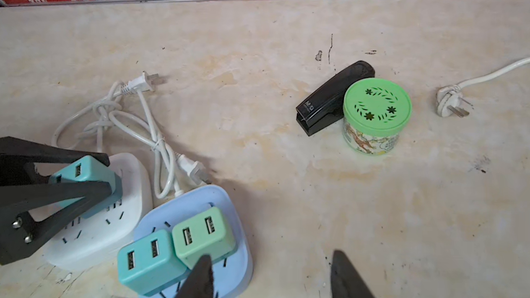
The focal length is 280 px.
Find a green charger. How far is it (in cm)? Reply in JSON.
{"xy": [203, 241], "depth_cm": 21.0}
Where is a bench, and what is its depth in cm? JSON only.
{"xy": [427, 214], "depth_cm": 27.5}
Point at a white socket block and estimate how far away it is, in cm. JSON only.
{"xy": [129, 214], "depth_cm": 27.9}
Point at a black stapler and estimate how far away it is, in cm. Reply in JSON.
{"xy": [333, 97], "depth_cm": 32.2}
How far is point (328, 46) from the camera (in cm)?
43.5
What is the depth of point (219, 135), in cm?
36.0
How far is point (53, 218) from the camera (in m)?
0.235
